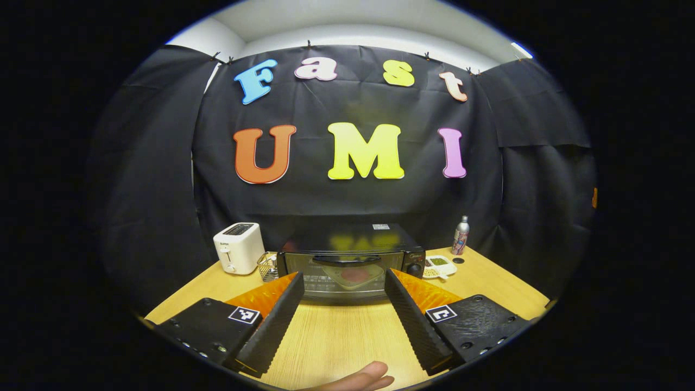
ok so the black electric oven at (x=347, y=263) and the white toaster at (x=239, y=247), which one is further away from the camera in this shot white toaster
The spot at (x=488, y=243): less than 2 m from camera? yes
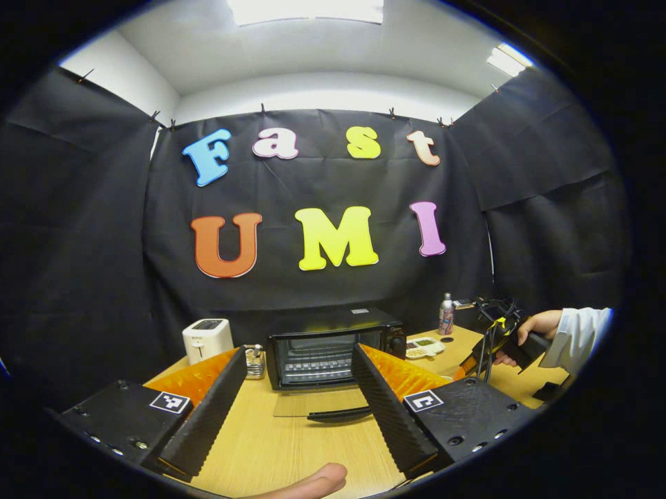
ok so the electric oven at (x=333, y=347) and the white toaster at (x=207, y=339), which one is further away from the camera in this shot electric oven
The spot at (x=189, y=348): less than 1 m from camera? yes
